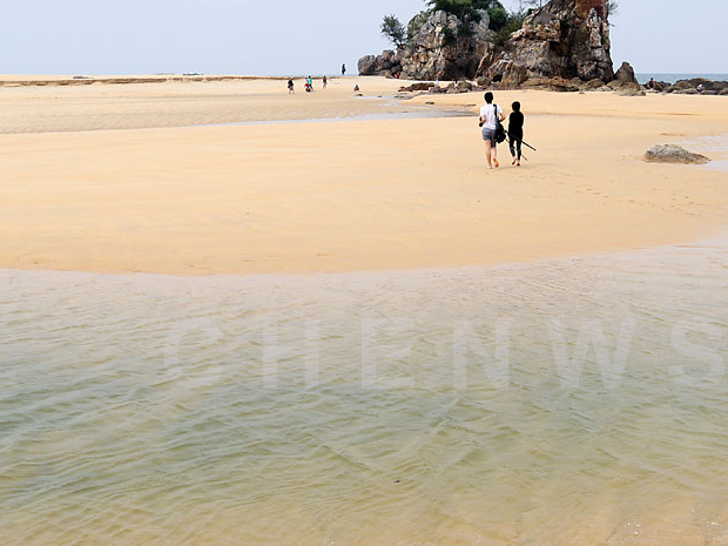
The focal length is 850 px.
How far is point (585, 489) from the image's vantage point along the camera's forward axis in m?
5.18

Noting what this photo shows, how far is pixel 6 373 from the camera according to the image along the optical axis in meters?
7.68

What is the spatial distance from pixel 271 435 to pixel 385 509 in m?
1.43

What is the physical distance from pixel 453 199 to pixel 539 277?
18.5 ft

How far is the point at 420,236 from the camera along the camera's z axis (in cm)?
1311

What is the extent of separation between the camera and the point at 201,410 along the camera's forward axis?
673 cm

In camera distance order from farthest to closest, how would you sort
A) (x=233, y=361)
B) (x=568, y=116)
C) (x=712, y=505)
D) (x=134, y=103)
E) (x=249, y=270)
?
(x=134, y=103)
(x=568, y=116)
(x=249, y=270)
(x=233, y=361)
(x=712, y=505)

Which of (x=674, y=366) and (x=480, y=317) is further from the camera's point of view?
(x=480, y=317)

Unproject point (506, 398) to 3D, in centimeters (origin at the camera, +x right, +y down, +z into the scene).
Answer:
(114, 100, 672)

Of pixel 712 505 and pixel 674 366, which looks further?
pixel 674 366

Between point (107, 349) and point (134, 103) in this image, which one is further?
point (134, 103)

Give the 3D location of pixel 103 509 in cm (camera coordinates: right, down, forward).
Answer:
(-155, 142, 523)

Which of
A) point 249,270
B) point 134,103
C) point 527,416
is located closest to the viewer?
point 527,416

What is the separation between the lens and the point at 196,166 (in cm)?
2086

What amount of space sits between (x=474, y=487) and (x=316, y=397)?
2.00 m

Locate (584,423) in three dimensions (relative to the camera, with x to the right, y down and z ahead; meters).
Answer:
(1.62, 1.11, 6.18)

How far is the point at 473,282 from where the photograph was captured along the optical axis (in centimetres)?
1056

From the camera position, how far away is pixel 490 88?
220 ft

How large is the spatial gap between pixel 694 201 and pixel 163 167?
12.1 m

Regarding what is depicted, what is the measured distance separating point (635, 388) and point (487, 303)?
9.49ft

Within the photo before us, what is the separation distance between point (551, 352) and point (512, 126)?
13.7 meters

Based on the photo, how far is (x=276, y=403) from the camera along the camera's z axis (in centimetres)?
682

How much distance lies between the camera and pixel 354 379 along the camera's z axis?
286 inches
